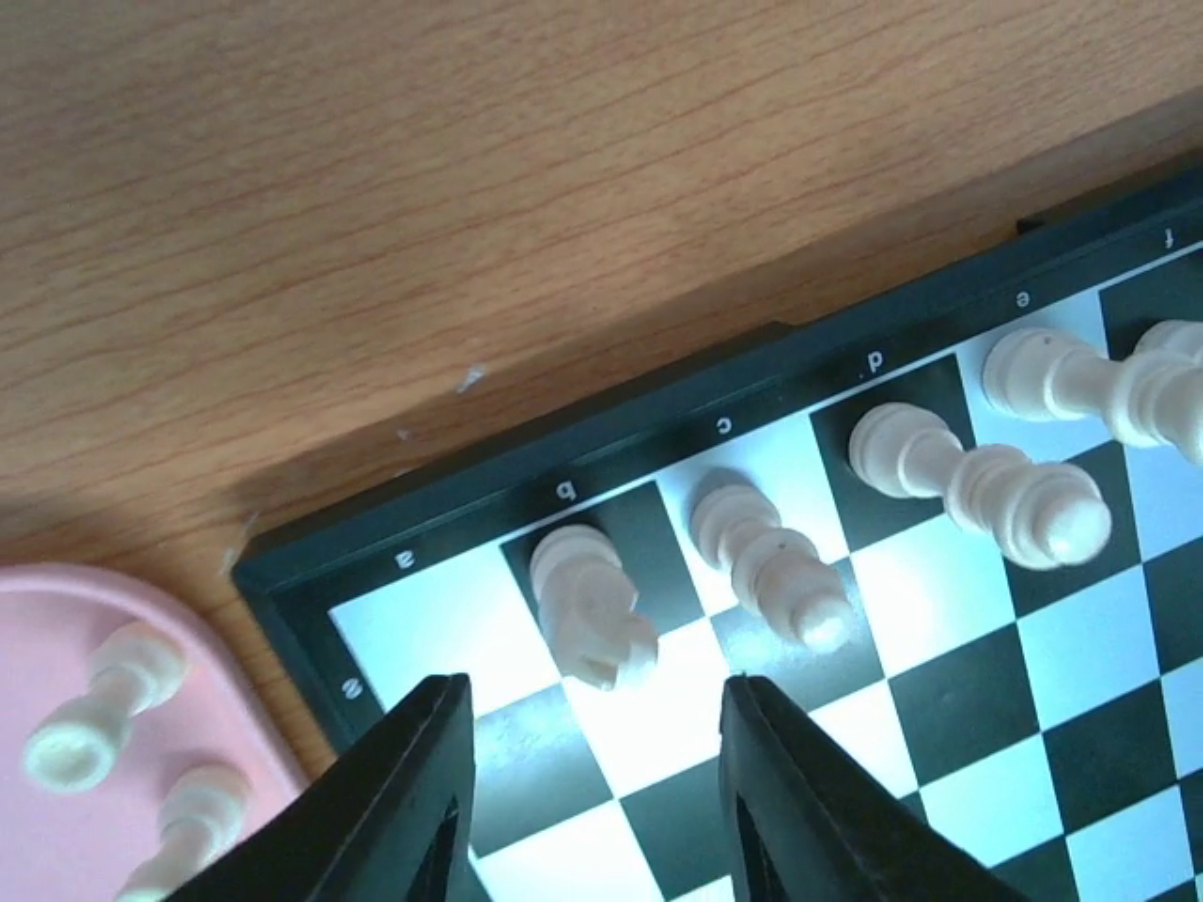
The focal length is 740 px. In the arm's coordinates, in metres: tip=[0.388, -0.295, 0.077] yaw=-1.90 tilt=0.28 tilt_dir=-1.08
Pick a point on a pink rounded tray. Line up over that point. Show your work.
Pink rounded tray: pixel (68, 846)
Going straight down, the gripper lands at: (588, 686)
Error right in the image ≈ -0.100 m
Error up in the image ≈ -0.059 m
Image right, in the arm's axes = (cos(yaw), sin(yaw)) = (cos(-1.90), sin(-1.90)) = (-0.323, -0.946)
Image up, in the arm's axes = (-sin(yaw), cos(yaw)) = (0.946, -0.323)
Move = error right × image right + error up × image up = -0.100 × (-0.323, -0.946) + (-0.059) × (0.946, -0.323) = (-0.024, 0.114) m
New position = tip + move = (0.388, -0.295) + (-0.024, 0.114) = (0.364, -0.181) m
Length of the move = √((-0.024)² + 0.114²) = 0.116 m
Lined up to begin with (within 0.02 m)? 0.116 ≥ 0.02, so no
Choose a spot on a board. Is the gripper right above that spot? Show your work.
Board: pixel (1021, 703)
Going straight down, the gripper lands at: (588, 686)
Error right in the image ≈ 0.106 m
Error up in the image ≈ -0.038 m
Image right, in the arm's axes = (cos(yaw), sin(yaw)) = (cos(-1.90), sin(-1.90)) = (-0.323, -0.946)
Image up, in the arm's axes = (-sin(yaw), cos(yaw)) = (0.946, -0.323)
Move = error right × image right + error up × image up = 0.106 × (-0.323, -0.946) + (-0.038) × (0.946, -0.323) = (-0.070, -0.088) m
New position = tip + move = (0.388, -0.295) + (-0.070, -0.088) = (0.318, -0.383) m
Length of the move = √((-0.070)² + (-0.088)²) = 0.112 m
Lined up (within 0.02 m)? 0.112 ≥ 0.02, so no
